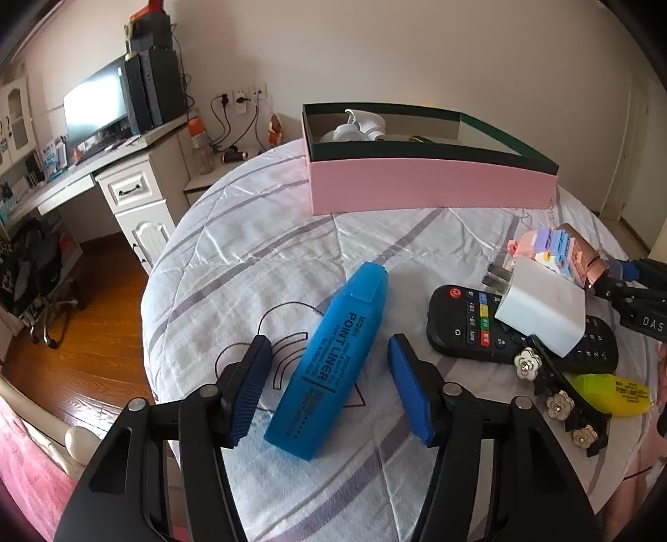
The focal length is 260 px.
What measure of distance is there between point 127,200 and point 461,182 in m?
1.053

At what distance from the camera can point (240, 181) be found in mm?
249

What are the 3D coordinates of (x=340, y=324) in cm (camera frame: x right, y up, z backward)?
(0.6, -2.1, -10.3)

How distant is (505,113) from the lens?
3.439 ft

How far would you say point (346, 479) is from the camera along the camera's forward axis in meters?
0.073

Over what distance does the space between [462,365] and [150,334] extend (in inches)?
6.75

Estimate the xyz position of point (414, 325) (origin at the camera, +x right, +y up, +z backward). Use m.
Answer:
(0.044, -0.026, -0.122)

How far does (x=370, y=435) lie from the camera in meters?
0.085

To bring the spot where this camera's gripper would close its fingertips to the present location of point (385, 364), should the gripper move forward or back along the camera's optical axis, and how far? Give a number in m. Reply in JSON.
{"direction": "back", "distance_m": 0.023}

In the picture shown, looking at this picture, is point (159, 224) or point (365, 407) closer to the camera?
point (365, 407)

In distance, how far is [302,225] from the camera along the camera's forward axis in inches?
7.27

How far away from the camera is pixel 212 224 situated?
0.621ft

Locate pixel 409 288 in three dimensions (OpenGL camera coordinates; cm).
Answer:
(4.6, -0.8, -13.9)

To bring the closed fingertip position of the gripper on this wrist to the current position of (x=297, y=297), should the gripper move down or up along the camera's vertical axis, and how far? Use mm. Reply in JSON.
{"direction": "up", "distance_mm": 23}

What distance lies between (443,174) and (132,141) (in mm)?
982

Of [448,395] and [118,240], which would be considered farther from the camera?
[118,240]

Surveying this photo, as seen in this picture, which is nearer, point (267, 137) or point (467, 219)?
point (467, 219)

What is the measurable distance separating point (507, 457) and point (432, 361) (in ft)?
0.205

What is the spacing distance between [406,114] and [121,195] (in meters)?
0.981

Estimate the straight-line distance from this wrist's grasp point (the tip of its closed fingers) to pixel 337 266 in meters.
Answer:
0.046

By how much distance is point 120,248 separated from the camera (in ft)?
4.430

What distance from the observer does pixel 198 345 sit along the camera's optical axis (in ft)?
0.378

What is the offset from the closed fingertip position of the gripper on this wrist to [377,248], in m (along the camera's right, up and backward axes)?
(0.033, 0.052, -0.034)

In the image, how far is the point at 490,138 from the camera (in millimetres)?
284

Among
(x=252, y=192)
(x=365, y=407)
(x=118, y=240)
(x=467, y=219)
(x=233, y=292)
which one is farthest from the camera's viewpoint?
(x=118, y=240)

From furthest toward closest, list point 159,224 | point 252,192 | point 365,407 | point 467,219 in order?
point 159,224 > point 252,192 > point 467,219 > point 365,407

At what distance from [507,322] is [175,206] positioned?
1062 millimetres
